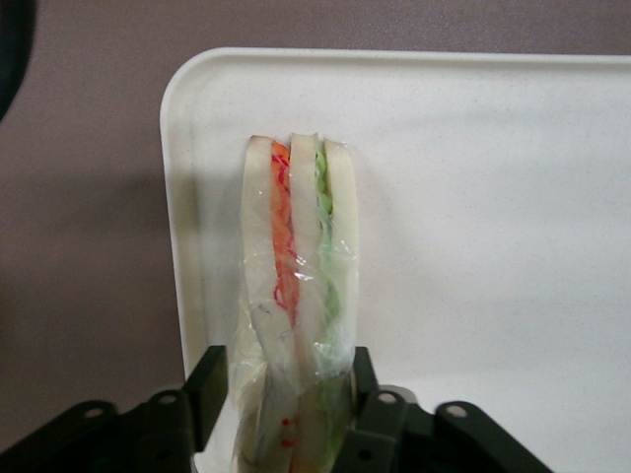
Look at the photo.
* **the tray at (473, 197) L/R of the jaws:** right
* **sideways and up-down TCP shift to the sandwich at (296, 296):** right 0.2 inches, up 1.5 inches
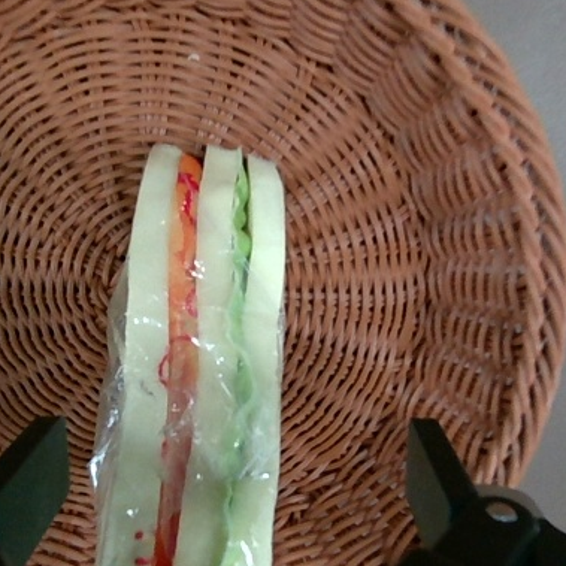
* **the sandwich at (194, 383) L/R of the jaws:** left
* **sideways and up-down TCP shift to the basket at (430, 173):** right 2.7 inches, up 2.7 inches
